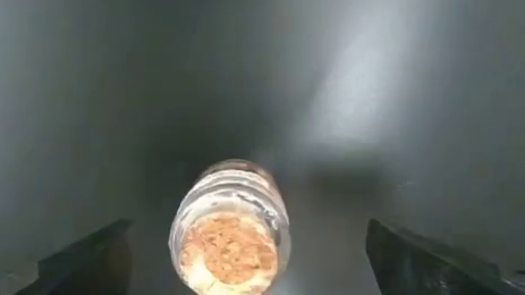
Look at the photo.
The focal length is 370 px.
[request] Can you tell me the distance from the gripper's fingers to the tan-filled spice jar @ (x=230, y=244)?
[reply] 0.8cm in a straight line.
